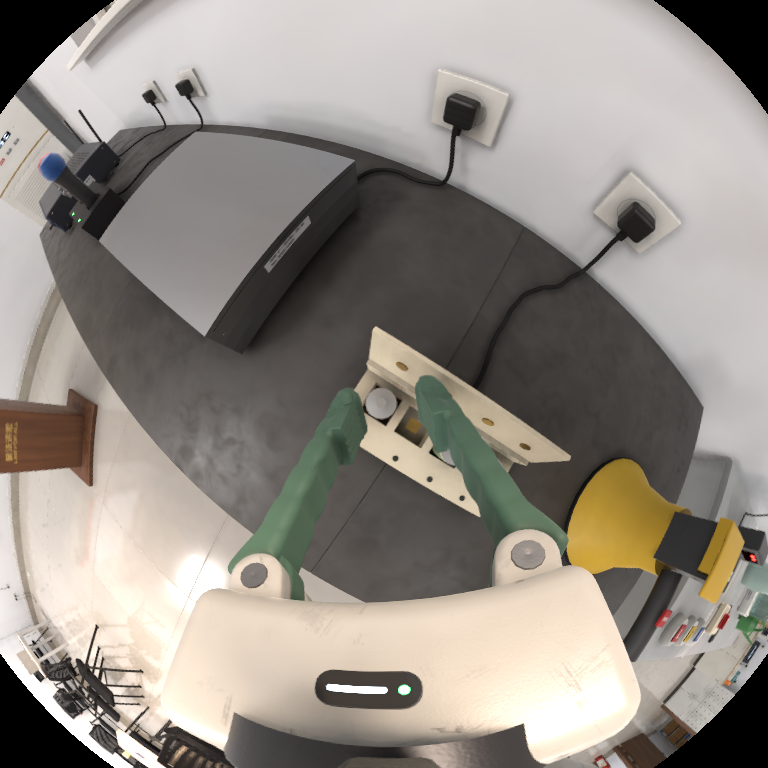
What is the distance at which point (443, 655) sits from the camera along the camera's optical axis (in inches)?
1.29

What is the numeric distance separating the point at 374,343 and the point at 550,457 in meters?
0.16

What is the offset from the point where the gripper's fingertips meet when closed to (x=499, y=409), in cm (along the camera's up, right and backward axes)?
(-0.3, 7.2, 0.2)

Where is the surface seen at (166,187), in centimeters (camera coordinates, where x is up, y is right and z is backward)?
(27.5, -30.5, -24.3)

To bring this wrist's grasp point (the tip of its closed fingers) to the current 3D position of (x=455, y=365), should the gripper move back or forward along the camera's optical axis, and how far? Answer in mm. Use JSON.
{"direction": "forward", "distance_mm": 123}

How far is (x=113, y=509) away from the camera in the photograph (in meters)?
1.01

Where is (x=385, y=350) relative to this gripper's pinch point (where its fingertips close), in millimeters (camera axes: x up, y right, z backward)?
(37, -3, -21)

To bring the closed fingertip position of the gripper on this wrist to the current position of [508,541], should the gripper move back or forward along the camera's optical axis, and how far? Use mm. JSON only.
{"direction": "back", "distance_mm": 114}

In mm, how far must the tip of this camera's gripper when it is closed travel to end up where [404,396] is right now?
85

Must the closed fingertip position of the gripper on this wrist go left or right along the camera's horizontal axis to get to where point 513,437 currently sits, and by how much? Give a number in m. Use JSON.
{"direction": "right", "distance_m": 0.094}

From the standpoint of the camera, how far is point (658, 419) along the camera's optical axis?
29.0cm

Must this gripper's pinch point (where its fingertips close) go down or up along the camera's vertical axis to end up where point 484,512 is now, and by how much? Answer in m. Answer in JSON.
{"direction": "down", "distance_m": 0.032}

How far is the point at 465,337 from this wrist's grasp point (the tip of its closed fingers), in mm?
167

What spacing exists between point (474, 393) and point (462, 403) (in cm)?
2.5

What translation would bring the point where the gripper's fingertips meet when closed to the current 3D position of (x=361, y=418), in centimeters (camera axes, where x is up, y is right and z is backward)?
(-0.7, -1.8, 0.6)

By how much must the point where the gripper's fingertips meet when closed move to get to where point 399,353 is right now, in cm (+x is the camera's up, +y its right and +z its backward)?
(3.4, 0.6, -1.2)

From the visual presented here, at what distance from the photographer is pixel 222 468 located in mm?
284

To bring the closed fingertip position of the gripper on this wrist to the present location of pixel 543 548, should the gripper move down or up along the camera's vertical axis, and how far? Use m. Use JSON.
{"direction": "down", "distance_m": 0.028}

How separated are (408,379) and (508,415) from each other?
3.24 inches

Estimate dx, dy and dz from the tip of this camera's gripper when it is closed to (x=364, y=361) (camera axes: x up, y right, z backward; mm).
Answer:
(38, -25, -123)
